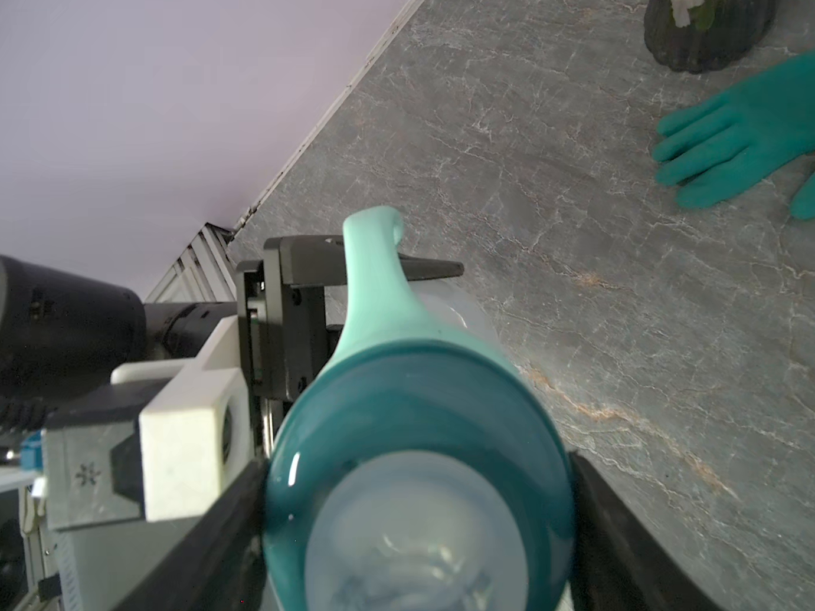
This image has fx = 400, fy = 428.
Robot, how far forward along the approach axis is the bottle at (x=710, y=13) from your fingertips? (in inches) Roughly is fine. 12 inches
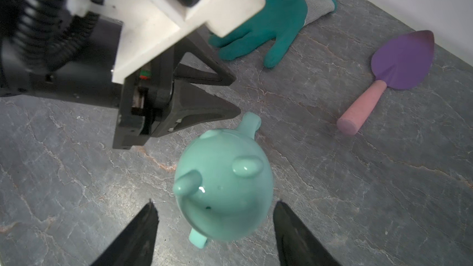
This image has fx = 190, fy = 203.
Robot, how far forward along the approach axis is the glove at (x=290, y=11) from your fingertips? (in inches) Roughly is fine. 12 inches
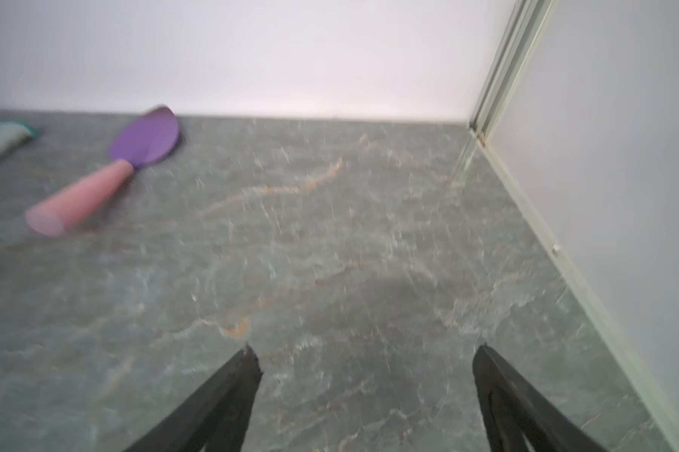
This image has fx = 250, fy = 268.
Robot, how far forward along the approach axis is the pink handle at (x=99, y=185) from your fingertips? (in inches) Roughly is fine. 7 inches
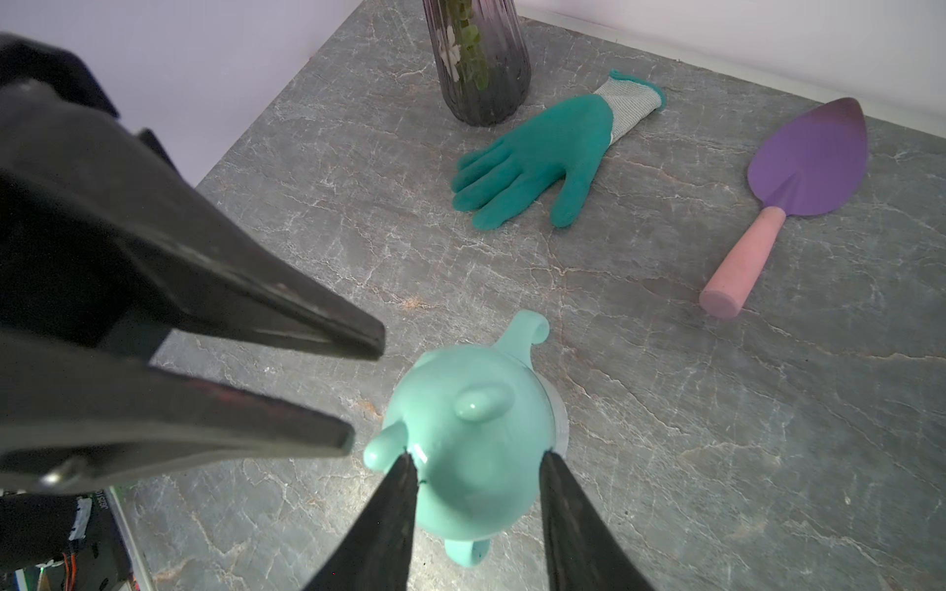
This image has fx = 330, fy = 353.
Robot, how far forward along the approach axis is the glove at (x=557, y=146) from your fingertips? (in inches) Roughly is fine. 12 inches
